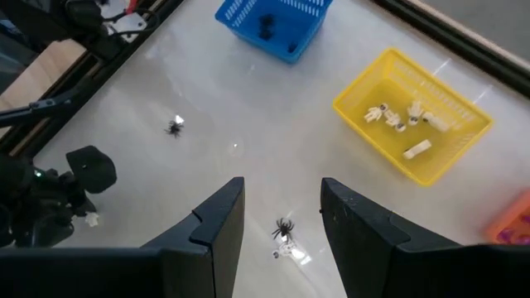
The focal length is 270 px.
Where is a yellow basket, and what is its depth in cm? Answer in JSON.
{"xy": [394, 83], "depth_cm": 38.5}
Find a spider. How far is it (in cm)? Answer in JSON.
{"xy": [286, 226], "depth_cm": 38.5}
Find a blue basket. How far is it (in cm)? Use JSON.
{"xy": [277, 24], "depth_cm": 45.6}
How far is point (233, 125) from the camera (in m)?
0.439
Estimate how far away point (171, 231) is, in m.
0.065
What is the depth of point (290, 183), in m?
0.398
